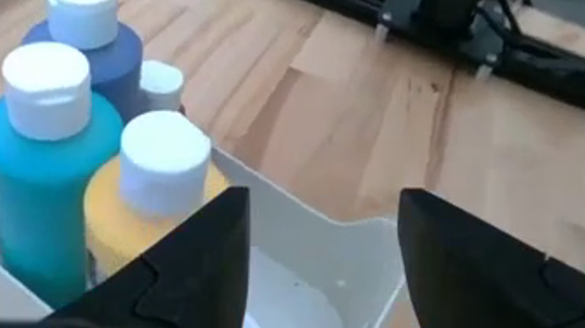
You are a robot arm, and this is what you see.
> With a dark bar growing down from the image's top, would the blue bottle seen at <51, 129> stay uncovered longer than the white cap seen at <47, 70>?
yes
> Compared with the white cap seen at <47, 70>, does the blue bottle seen at <51, 129> have more room between it and the photo's bottom edge?
no
> If the image centre were the origin and the x-axis pointed right, would the white cap seen at <47, 70>'s x value be negative or positive?
negative
